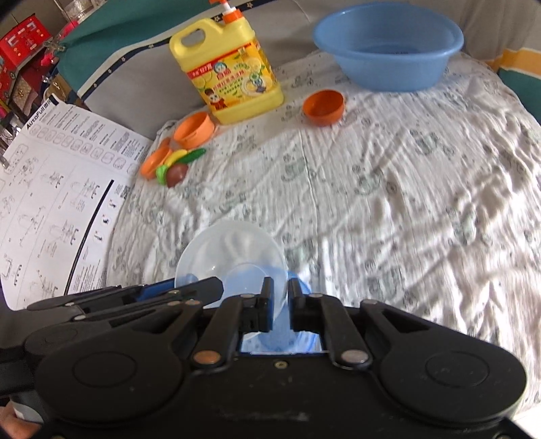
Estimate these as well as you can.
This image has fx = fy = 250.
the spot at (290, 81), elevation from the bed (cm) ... 1.6
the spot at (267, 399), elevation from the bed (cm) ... 19.4
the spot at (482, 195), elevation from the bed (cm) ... 0.0
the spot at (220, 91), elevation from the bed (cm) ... 7.9
